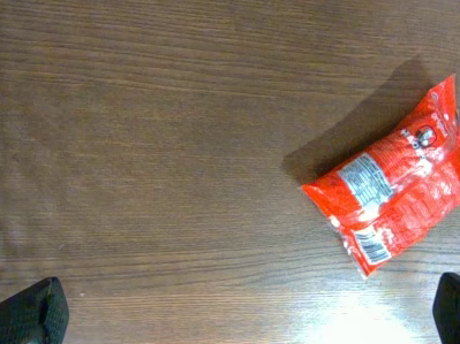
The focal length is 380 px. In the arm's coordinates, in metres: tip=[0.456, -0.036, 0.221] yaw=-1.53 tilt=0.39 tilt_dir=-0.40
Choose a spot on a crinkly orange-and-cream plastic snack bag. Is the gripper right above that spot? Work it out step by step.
Crinkly orange-and-cream plastic snack bag: at (394, 188)
Going straight down, the gripper lands at: (205, 176)
Offset right in the image ≈ 0.154 m
Offset up in the image ≈ -0.007 m
Image right, in the arm's axes = (cos(yaw), sin(yaw)) = (cos(-1.53), sin(-1.53)) = (0.041, -0.999)
Image up, in the arm's axes = (-sin(yaw), cos(yaw)) = (0.999, 0.041)
Move = offset right × image right + offset up × image up = 0.154 × (0.041, -0.999) + (-0.007) × (0.999, 0.041) = (-0.001, -0.154) m
Goal = tip + move = (0.456, -0.036) + (-0.001, -0.154) = (0.455, -0.190) m
Length of the move = √((-0.001)² + (-0.154)²) = 0.154 m
Lined up (within 0.02 m)? 0.154 ≥ 0.02, so no
